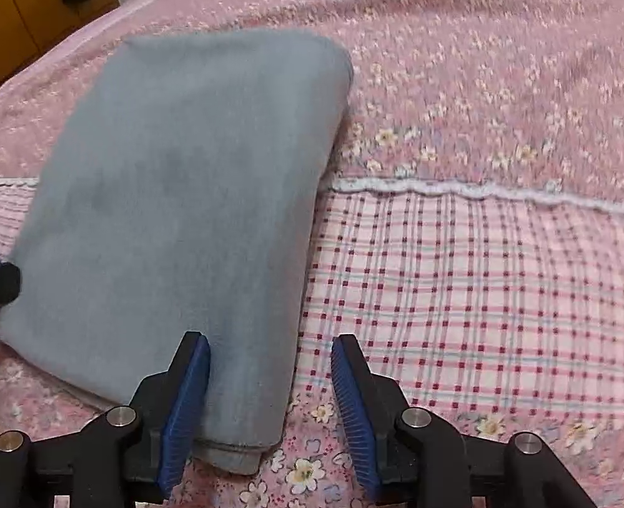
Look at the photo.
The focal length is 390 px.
Question: How far away does the surface at (254, 211) sit from the point where this was shot? Round it. Tell me briefly.
Answer: The surface at (254, 211) sits 12 cm from the camera.

Question: Say whether the surface at (274, 6) sits closer to the lens than the surface at (408, 375) does. (Y/N)
Answer: N

Question: Please give distance of the surface at (145, 275) from the surface at (408, 375). Round it. Answer in a sentence.
Answer: The vector from the surface at (145, 275) to the surface at (408, 375) has a length of 9 cm.

Question: Looking at this photo, what's the depth of the surface at (145, 275)? Round it. Tell me briefly.
Answer: The camera depth at the surface at (145, 275) is 12 cm.

Question: The surface at (495, 67) — depth? Round it. Answer in a sentence.
Answer: From the lens, the surface at (495, 67) is about 19 cm away.

Question: depth of the surface at (319, 401)
Round it. Answer in a sentence.
Answer: Seen from the camera, the surface at (319, 401) lies at a depth of 11 cm.

